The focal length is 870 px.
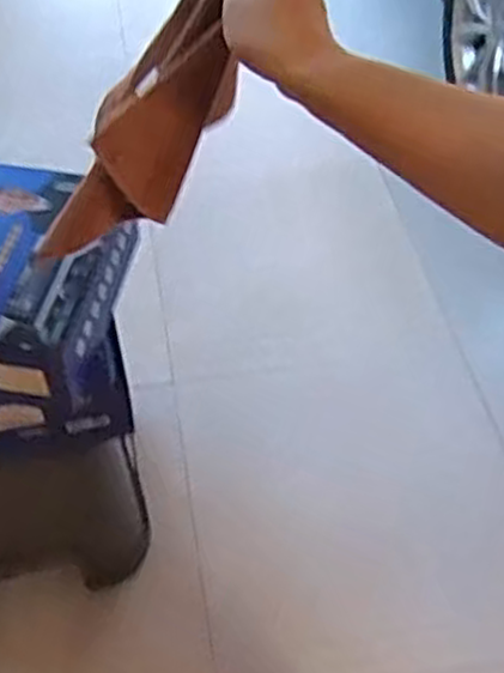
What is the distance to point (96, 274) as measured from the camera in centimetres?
109.8

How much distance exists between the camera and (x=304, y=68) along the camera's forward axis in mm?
559

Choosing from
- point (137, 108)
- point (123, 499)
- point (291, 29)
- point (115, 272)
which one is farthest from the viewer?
point (123, 499)

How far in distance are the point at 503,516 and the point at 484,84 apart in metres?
1.050

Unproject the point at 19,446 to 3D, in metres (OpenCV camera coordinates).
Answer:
(-0.328, 0.152, 1.241)

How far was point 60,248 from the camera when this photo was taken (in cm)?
83.8

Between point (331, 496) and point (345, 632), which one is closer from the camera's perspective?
point (345, 632)

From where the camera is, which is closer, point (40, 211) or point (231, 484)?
point (40, 211)

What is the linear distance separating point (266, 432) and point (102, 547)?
506 millimetres

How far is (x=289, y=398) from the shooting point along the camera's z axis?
1.867m

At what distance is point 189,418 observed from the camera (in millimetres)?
1803

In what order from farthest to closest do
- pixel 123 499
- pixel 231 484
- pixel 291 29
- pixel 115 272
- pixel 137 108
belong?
pixel 231 484
pixel 123 499
pixel 115 272
pixel 137 108
pixel 291 29

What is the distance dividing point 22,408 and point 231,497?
758 mm

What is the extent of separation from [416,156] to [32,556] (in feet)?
3.479

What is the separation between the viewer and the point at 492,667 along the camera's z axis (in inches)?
59.92

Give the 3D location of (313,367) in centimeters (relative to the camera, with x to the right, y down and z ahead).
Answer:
(12.4, 5.8, 187.8)

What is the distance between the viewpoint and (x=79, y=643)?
1431mm

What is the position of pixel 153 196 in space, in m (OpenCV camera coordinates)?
(-0.089, -0.126, 0.775)

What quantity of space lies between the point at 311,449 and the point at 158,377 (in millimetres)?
344

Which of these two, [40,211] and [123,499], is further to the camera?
[123,499]

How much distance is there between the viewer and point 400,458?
186.2 cm

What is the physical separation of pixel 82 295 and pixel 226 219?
80.1 centimetres

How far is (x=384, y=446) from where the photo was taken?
1.866 metres
